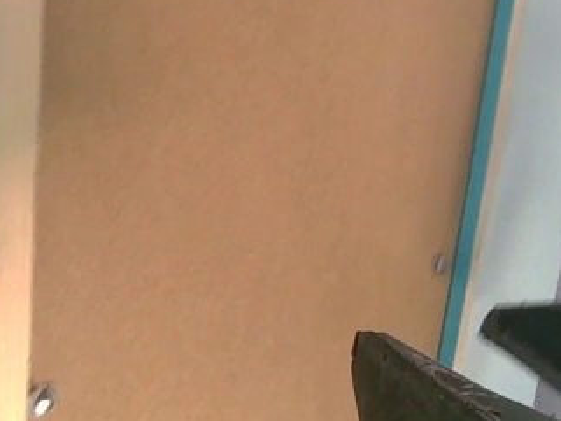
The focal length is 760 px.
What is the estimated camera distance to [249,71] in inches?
9.57

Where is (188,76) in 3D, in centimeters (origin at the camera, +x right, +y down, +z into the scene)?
(-2.7, -3.8, 21.6)

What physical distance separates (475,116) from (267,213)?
21.2cm

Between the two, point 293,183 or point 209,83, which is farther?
point 293,183

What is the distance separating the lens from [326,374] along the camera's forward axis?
0.331m

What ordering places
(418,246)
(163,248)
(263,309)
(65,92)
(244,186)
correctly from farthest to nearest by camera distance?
(418,246) > (263,309) > (244,186) > (163,248) > (65,92)

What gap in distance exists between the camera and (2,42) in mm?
147

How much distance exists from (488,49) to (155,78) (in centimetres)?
28.0

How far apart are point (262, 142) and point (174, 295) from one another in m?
0.062

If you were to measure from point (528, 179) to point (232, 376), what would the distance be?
36.4 cm

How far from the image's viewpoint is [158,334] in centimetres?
22.2

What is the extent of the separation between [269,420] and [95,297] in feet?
0.398

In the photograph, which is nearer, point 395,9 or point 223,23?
point 223,23

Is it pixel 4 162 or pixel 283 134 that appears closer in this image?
pixel 4 162

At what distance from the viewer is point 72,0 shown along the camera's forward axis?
17.1 cm

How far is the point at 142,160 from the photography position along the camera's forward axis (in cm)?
20.4

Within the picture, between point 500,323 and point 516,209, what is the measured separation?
0.580 ft

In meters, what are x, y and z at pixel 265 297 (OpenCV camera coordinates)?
(-0.006, 0.031, 0.274)

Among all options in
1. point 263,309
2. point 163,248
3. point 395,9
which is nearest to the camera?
point 163,248

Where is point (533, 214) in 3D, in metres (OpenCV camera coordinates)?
(0.183, 0.005, 0.600)

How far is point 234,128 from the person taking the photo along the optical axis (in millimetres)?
240

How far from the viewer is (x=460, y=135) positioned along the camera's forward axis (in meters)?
0.423

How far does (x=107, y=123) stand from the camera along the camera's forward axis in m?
0.189
